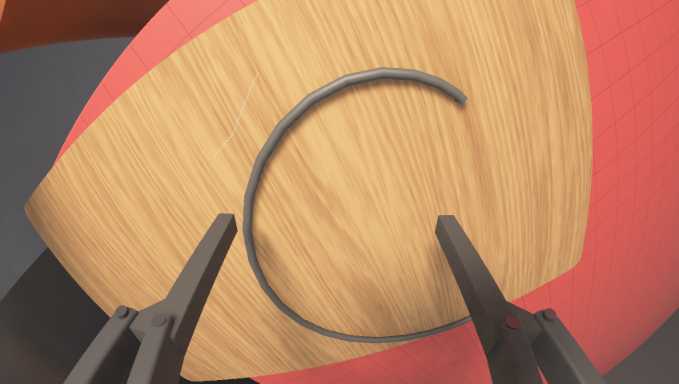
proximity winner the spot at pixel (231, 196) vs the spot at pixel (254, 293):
spot at pixel (231, 196)
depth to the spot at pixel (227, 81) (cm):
12
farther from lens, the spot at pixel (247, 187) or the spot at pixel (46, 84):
spot at pixel (46, 84)
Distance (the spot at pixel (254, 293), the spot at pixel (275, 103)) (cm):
12
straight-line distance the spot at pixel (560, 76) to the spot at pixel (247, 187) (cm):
18
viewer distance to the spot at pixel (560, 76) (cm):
12
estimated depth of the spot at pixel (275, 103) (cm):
12
